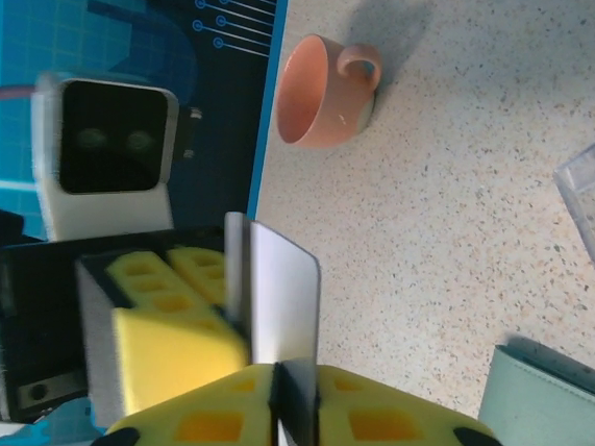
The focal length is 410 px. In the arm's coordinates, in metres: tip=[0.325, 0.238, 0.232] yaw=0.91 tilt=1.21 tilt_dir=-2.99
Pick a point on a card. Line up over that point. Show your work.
Card: pixel (284, 292)
Spot straight below the gripper: right of the image
Error right in the image ≈ 0.012 m (as if seen from straight overhead; perspective puts the point's pixel left of the landing spot)
Error up in the image ≈ 0.020 m
Image right, in the arm's axes = (cos(yaw), sin(yaw)) = (cos(0.91), sin(0.91)) = (0.614, 0.790)
Image up, in the arm's axes = (-sin(yaw), cos(yaw)) = (-0.790, 0.614)
Move = error right * image right + error up * image up = 0.012 * (0.614, 0.790) + 0.020 * (-0.790, 0.614) = (-0.008, 0.022) m
Goal = tip + move = (0.325, 0.238) + (-0.008, 0.022) = (0.317, 0.260) m
Length of the move = sqrt((-0.008)^2 + 0.022^2) = 0.023 m
Lined up before the move (within 0.02 m)? 0.023 >= 0.02, so no
